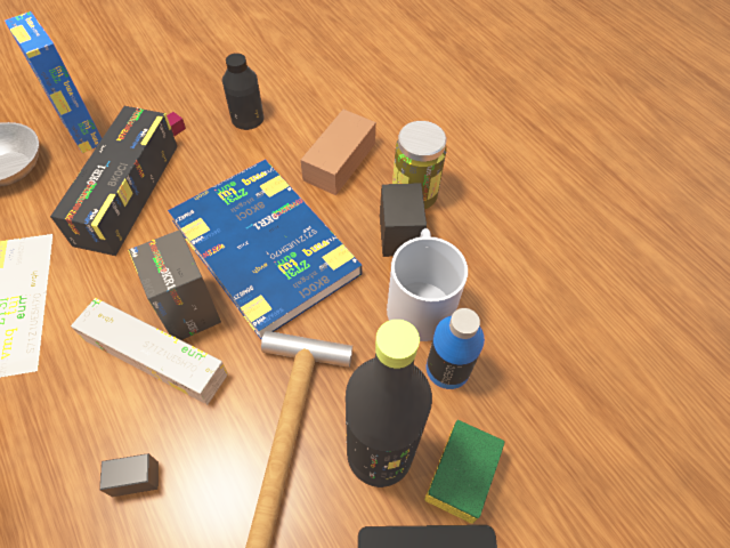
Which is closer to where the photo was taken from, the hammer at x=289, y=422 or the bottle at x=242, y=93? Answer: The hammer
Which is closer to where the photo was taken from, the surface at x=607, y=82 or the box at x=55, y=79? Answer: The box at x=55, y=79
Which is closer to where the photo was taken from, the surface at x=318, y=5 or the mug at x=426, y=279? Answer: The mug at x=426, y=279
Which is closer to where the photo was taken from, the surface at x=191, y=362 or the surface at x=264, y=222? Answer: The surface at x=191, y=362
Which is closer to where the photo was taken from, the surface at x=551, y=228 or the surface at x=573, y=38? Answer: The surface at x=551, y=228
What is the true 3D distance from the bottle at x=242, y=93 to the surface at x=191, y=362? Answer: About 42.4 cm
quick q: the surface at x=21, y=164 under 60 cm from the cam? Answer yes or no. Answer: No
